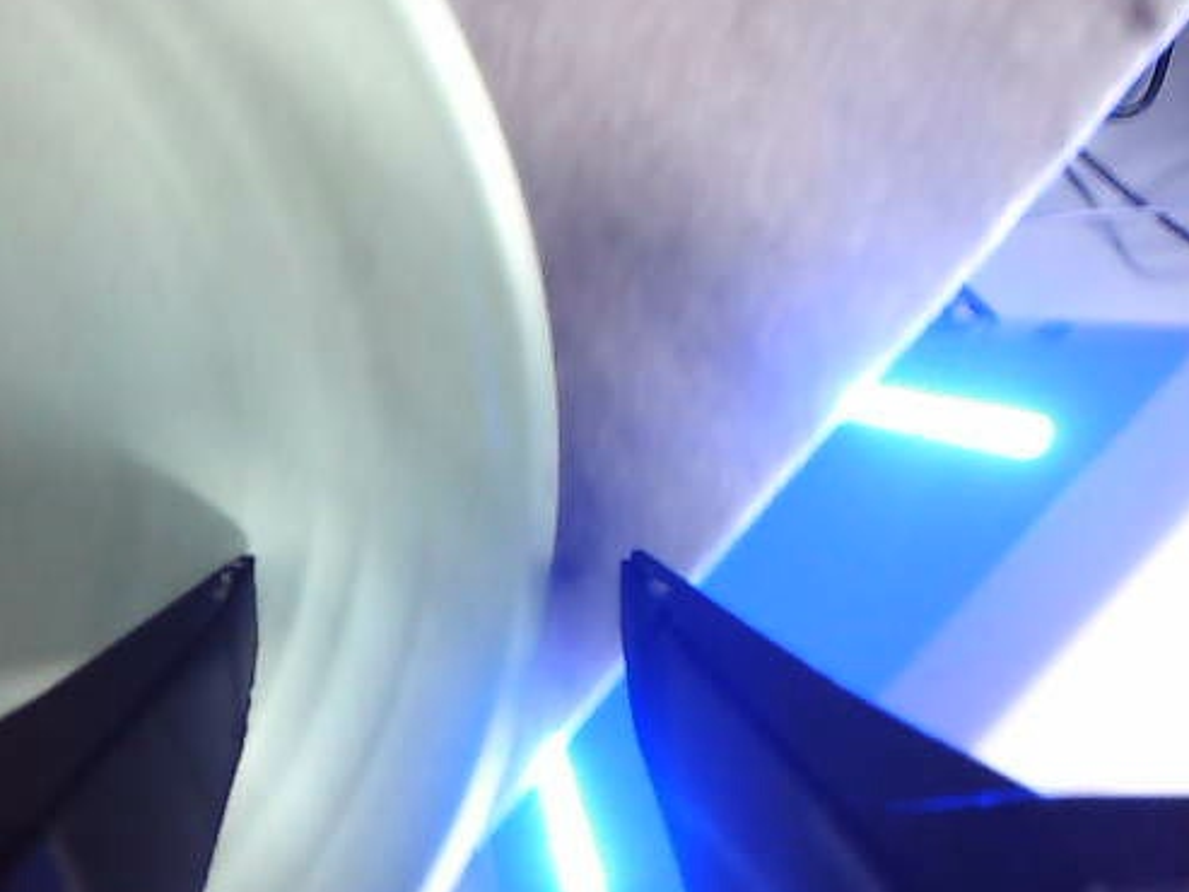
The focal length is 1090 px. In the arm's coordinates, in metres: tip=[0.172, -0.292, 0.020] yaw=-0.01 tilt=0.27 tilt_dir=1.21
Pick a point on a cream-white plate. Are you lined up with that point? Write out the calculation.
Cream-white plate: pixel (97, 263)
Spot straight below the gripper: (449, 636)
Gap right in the image ≈ -0.037 m
Gap up in the image ≈ 0.042 m
Image right, in the arm's axes = (cos(yaw), sin(yaw)) = (cos(-0.01), sin(-0.01)) = (1.000, -0.010)
Image up, in the arm's axes = (-sin(yaw), cos(yaw)) = (0.010, 1.000)
Move = gap right × image right + gap up × image up = -0.037 × (1.000, -0.010) + 0.042 × (0.010, 1.000) = (-0.037, 0.042) m
Goal = tip + move = (0.172, -0.292) + (-0.037, 0.042) = (0.135, -0.250) m
Length of the move = √((-0.037)² + 0.042²) = 0.056 m
Lined up (within 0.02 m)? 0.056 ≥ 0.02, so no
